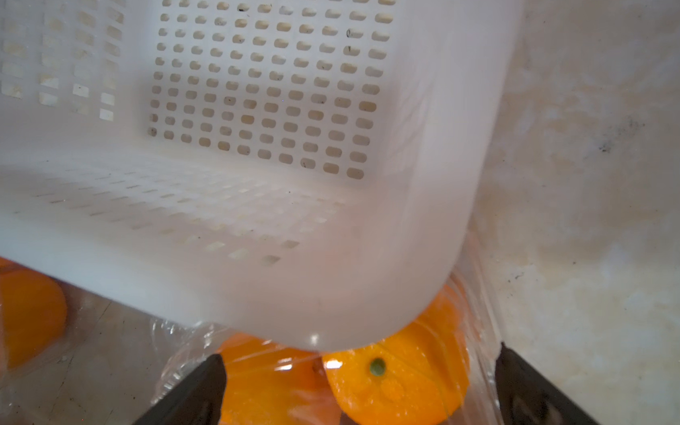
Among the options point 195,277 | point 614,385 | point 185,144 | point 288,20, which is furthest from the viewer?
point 185,144

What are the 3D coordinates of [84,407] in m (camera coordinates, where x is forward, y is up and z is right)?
(0.248, -0.162, -0.227)

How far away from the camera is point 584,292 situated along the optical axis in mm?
142

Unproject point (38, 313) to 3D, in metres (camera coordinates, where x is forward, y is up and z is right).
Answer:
(0.222, -0.074, -0.236)

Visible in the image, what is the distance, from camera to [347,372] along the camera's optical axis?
0.121 metres

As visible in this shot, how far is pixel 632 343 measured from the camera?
0.136m

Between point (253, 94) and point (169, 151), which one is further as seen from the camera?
point (169, 151)

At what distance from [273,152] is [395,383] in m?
0.150

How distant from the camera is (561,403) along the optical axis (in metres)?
0.067

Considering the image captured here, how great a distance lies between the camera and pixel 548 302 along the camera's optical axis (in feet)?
0.481

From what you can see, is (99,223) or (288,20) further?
(288,20)

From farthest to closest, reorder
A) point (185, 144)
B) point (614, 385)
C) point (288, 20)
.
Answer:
point (185, 144) → point (288, 20) → point (614, 385)

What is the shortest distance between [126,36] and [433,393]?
0.297 metres

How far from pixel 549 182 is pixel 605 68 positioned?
0.202 feet

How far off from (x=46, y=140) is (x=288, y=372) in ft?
0.658

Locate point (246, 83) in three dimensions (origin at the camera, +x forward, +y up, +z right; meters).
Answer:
(0.197, 0.085, -0.066)

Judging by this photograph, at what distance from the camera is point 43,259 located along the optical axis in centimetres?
9.6

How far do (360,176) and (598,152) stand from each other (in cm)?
13.2

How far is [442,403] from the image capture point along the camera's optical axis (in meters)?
0.113

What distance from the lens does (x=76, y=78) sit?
18.9 centimetres

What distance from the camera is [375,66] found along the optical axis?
16.9 centimetres

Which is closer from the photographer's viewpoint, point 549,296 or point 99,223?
point 99,223

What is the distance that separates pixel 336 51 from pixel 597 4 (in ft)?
0.475
